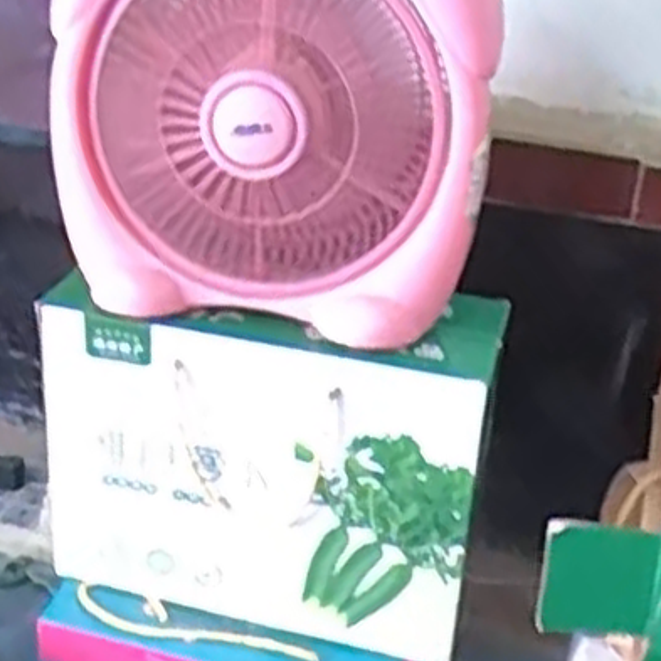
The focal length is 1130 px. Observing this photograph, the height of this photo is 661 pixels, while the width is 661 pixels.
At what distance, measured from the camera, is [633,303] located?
1234mm

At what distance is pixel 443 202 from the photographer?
81.3 centimetres

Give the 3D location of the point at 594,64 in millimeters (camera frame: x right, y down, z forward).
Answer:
(259, -260, 1092)

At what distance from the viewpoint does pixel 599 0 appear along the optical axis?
1072mm

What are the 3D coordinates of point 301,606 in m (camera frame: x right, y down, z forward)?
(-0.024, 0.227, 0.948)

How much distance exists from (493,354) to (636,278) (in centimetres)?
41.2

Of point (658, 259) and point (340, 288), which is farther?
point (658, 259)

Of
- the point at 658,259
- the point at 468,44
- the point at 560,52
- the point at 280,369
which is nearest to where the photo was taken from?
the point at 468,44

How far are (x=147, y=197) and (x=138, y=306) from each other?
92 millimetres

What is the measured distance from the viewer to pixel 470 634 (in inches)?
46.57

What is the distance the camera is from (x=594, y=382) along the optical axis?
4.156ft

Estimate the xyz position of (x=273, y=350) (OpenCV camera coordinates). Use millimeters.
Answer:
(-43, 15, 855)

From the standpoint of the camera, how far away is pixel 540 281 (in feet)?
3.921

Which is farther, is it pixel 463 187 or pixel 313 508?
pixel 313 508

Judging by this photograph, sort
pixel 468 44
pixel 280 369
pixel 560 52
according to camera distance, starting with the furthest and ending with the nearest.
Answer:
pixel 560 52 > pixel 280 369 > pixel 468 44

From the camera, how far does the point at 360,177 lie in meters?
0.902

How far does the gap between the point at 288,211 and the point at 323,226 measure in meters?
0.096

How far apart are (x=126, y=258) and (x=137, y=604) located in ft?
1.057

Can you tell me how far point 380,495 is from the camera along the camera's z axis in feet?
2.914

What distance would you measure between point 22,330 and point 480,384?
676 millimetres

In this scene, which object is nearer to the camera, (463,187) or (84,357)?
(463,187)

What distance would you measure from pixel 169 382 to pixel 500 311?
0.273 metres

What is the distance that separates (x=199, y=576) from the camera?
96.6cm
